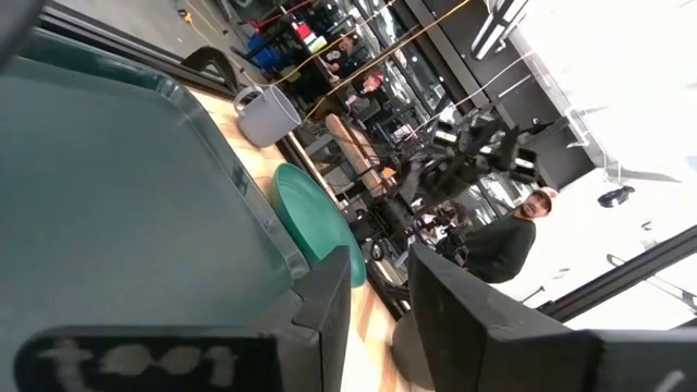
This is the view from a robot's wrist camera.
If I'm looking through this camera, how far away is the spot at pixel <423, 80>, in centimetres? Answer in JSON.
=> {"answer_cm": 401.9}
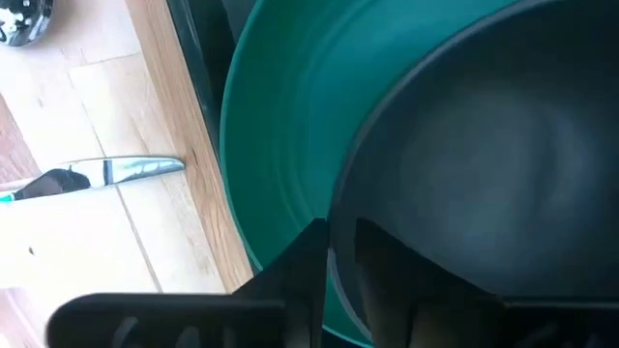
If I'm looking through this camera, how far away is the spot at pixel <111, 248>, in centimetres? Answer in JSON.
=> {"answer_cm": 21.2}
